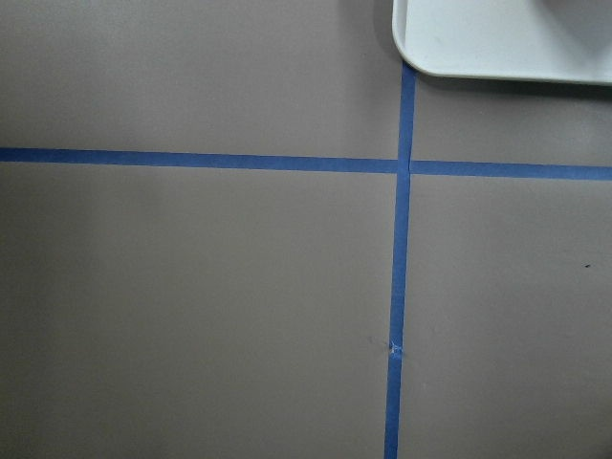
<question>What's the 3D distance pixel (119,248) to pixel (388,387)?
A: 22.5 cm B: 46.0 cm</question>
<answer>A</answer>
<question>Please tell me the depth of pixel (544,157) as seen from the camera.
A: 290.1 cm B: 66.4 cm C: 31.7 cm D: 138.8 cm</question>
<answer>C</answer>
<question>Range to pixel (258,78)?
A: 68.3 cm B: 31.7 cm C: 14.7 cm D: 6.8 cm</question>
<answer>B</answer>
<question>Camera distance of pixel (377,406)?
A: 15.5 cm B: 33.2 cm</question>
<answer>B</answer>
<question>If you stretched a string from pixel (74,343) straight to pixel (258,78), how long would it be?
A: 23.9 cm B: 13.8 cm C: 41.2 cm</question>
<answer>A</answer>
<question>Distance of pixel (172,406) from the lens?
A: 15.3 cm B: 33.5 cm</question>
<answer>B</answer>
